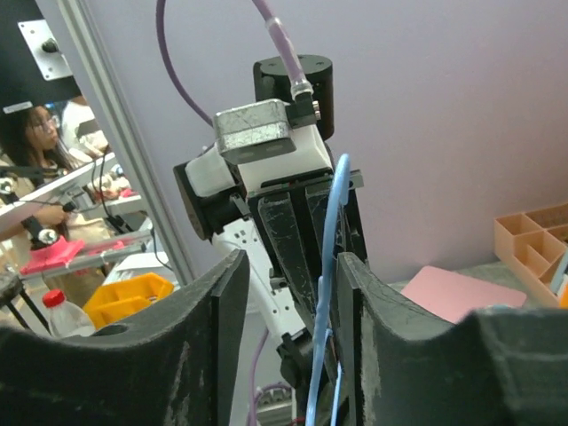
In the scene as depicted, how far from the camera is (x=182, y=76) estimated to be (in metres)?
0.707

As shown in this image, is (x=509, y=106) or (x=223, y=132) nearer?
(x=223, y=132)

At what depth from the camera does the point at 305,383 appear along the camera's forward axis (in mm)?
543

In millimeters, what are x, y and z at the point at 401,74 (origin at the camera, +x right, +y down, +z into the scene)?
(218, -257, 696)

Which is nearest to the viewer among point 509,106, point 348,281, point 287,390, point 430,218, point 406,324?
point 406,324

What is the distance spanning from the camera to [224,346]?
0.328 ft

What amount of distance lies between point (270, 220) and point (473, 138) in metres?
0.650

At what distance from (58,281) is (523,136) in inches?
58.96

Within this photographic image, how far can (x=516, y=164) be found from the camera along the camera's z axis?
764mm

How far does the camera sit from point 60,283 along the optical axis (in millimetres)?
1407

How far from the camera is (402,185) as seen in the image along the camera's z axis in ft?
2.593

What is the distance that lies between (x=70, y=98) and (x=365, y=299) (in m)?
0.960

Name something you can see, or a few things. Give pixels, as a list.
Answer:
- hanger (328,231)

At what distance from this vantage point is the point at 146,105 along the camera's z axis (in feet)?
2.389

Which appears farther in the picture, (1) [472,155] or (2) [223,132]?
(1) [472,155]

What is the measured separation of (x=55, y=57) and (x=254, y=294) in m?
0.687

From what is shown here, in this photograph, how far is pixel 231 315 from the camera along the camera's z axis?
108mm

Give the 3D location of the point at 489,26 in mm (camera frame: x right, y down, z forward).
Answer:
(366, -332, 655)
